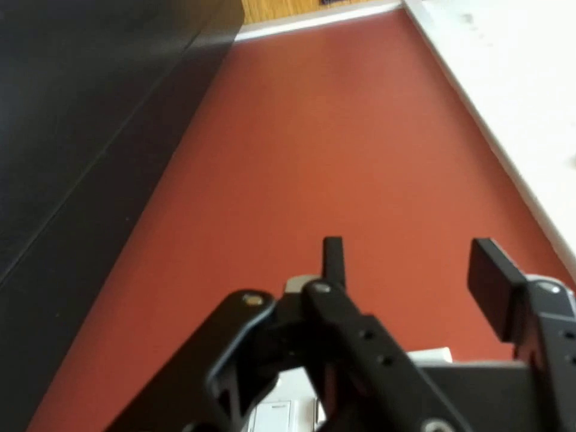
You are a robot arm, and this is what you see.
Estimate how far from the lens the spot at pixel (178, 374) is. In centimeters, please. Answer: 9.3 centimeters.
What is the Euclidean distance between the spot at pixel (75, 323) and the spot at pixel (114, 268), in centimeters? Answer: 7.6 centimeters.
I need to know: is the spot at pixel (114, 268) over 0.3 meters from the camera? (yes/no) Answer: Yes.
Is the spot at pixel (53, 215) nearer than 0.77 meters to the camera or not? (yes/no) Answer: Yes.
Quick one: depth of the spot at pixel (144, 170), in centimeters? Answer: 56.7 centimeters.
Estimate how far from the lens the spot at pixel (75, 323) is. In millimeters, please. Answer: 433 millimeters.
